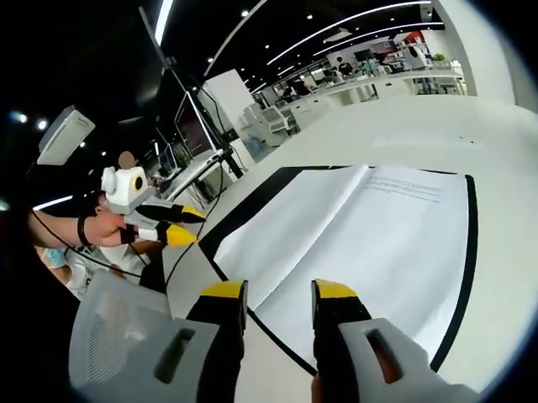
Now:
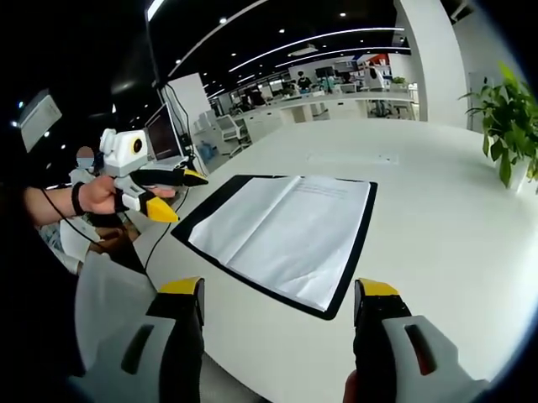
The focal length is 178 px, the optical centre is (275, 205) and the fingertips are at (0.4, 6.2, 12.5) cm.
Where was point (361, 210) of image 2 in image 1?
[465, 219]
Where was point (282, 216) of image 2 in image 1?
[354, 225]
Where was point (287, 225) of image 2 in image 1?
[362, 240]
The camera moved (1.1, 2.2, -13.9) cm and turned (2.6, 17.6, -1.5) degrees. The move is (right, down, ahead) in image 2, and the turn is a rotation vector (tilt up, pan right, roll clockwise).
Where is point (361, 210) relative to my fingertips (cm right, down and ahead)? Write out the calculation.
In image 1: (465, 219)
Lens distortion: too large to triangulate
Depth by eye ≈ 31.2 cm
Right of the camera ≈ 16.4 cm
Down from the camera ≈ 0.9 cm
Offset = (right, down, depth) - fingertips = (16.4, 0.9, 31.2) - (0.4, 6.2, 12.5) = (16.0, -5.3, 18.7) cm
Between the fingers? no
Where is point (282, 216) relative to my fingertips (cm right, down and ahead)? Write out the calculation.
In image 1: (354, 225)
Lens distortion: too large to triangulate
Depth by eye ≈ 35.7 cm
Right of the camera = (x - centre x) * depth / focal length = (282 - 275) * 35.7 / 178 = 1.4 cm
Down from the camera = (y - centre y) * depth / focal length = (216 - 205) * 35.7 / 178 = 2.2 cm
Offset = (right, down, depth) - fingertips = (1.4, 2.2, 35.7) - (0.4, 6.2, 12.5) = (1.0, -4.0, 23.2) cm
Between the fingers? no
